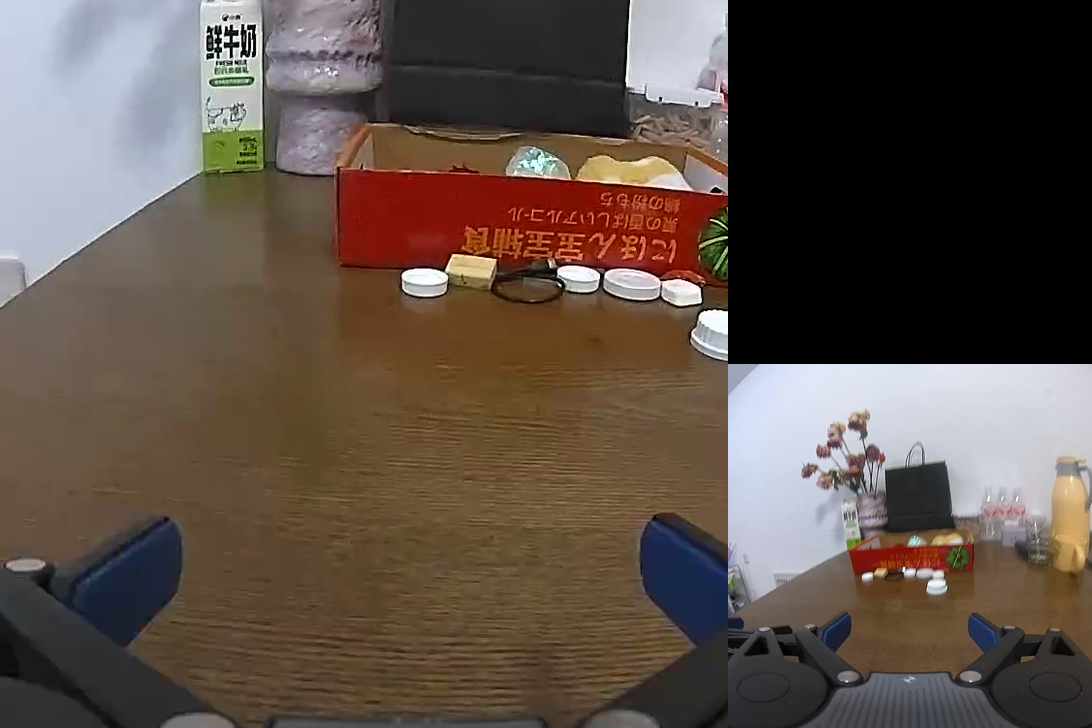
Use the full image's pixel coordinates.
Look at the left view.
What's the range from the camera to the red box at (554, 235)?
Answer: 19.1 inches
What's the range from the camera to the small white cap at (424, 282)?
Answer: 18.2 inches
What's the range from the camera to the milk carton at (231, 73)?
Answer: 30.4 inches
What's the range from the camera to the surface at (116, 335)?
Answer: 16.4 inches
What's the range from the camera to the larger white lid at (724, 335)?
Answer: 14.9 inches
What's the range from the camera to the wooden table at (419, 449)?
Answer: 12.1 inches
